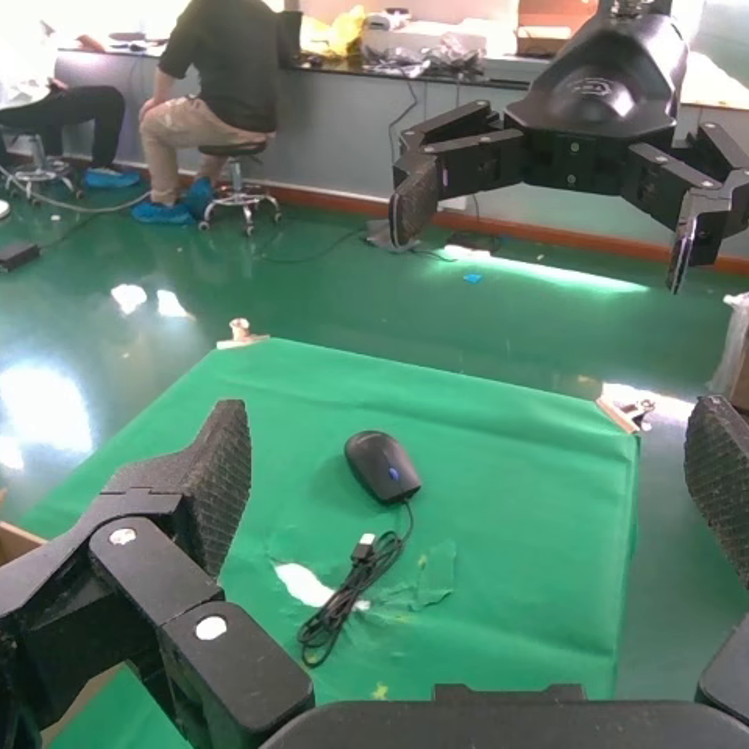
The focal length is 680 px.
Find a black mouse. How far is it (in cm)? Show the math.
Pixel: (383, 464)
Edge pixels: (358, 482), (405, 451)
Size in the image = sqrt((405 - 358)^2 + (482 - 451)^2) = 56 px
True size ≈ 5.9 cm
Depth = focal length * true size / size in the image = 680 * 5.9 / 56 = 71.6 cm
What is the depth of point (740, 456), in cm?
13.0
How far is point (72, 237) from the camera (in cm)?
285.3
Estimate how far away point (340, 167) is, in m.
3.166
